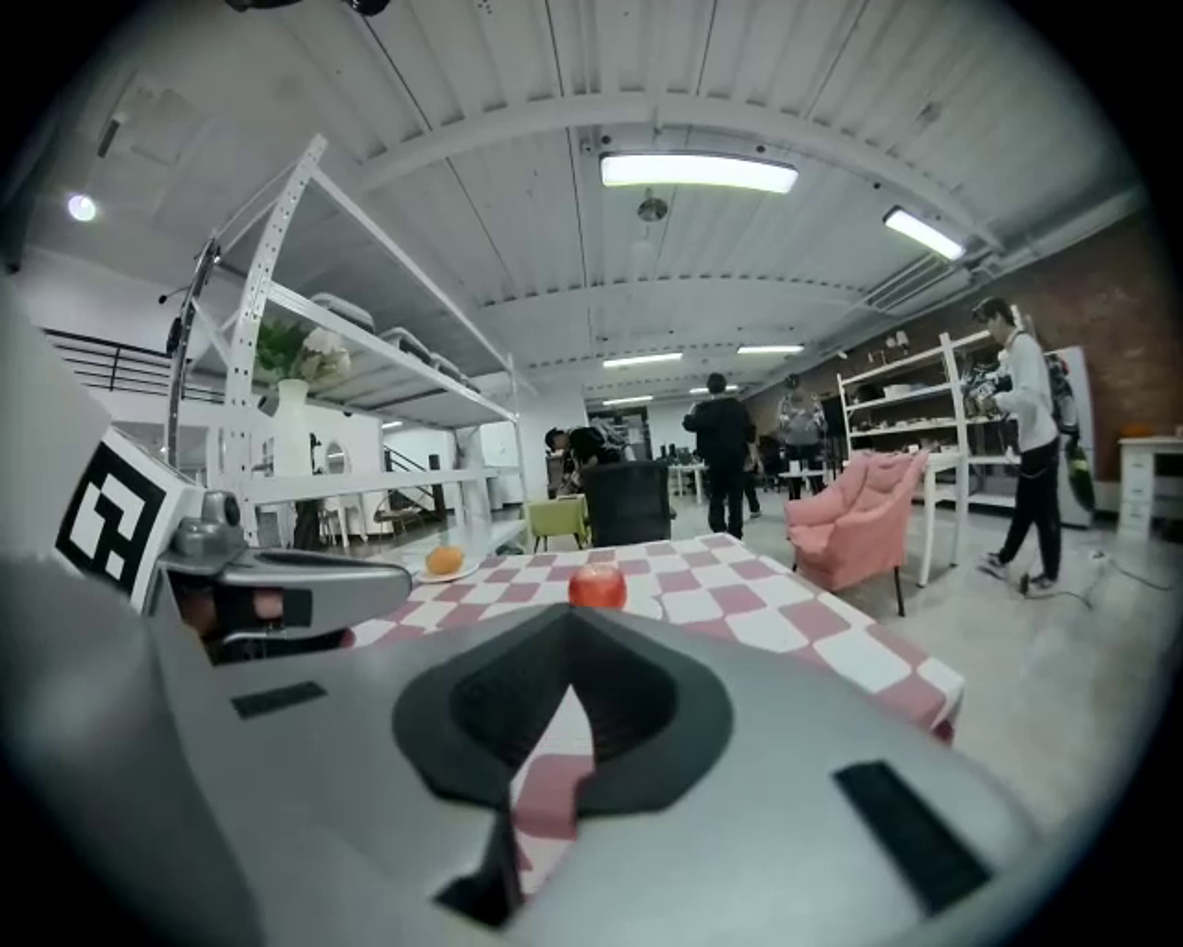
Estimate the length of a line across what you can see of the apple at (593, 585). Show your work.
Real size ≈ 7.4 cm
Edge pixels: (568, 585), (625, 585)
Size in the image = 625 - 568 = 57 px
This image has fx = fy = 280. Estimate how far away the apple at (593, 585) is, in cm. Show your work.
Distance from the camera = focal length * real size / size in the image = 280 * 7.4 / 57 = 36.4 cm
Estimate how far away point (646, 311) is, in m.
3.244
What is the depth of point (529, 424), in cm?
509.5
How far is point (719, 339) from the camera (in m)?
4.206
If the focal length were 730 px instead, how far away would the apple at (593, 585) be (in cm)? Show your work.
Distance from the camera = focal length * real size / size in the image = 730 * 7.4 / 57 = 94.8 cm
